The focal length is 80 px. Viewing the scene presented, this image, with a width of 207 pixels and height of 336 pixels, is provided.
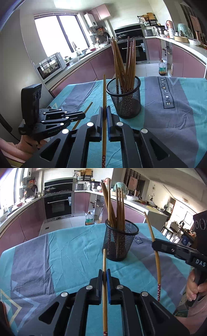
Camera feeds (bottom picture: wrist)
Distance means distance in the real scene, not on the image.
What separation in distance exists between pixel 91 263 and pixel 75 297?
0.139 metres

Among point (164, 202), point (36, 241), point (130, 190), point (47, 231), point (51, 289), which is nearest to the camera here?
point (51, 289)

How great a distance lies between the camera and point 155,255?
121 millimetres

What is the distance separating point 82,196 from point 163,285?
7.745 feet

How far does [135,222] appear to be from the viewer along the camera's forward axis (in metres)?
0.759

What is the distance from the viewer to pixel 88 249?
0.793ft

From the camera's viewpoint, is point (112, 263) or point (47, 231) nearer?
point (112, 263)

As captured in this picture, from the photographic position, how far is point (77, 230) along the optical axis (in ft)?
0.970

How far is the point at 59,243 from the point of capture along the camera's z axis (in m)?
0.235

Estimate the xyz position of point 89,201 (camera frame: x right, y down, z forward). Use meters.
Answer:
(-0.343, -1.283, 1.713)

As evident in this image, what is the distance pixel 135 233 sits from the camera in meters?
0.165

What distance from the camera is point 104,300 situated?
0.101 m

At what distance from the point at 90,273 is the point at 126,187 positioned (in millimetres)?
1763

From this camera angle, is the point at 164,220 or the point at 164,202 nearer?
the point at 164,220

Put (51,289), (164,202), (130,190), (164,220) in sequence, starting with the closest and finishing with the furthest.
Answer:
(51,289) < (164,220) < (130,190) < (164,202)

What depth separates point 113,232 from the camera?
0.563ft

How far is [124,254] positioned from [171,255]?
27.4 cm

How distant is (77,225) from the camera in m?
1.734

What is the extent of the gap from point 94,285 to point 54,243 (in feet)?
0.727

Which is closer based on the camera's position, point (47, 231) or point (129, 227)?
point (129, 227)

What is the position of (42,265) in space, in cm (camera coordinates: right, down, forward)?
(-16.4, 3.7, 17.0)

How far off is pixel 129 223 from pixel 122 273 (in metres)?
0.140

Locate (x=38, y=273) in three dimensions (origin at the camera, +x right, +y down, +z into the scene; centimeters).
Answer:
(-16.7, 5.5, 15.2)
